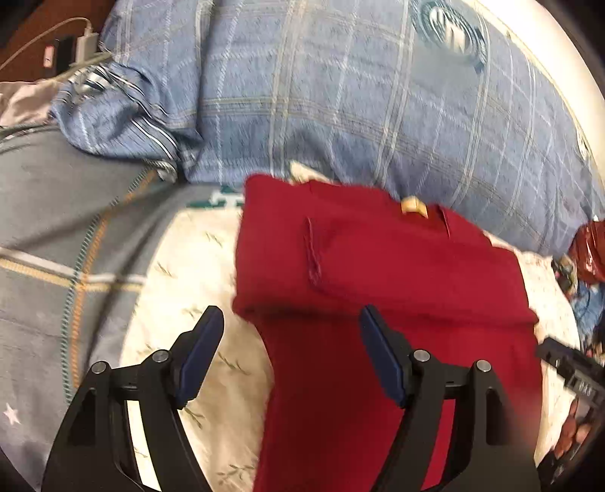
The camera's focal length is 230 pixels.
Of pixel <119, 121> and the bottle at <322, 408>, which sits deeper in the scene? bottle not visible
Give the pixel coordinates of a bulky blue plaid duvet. <340, 95>
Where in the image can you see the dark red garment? <378, 265>
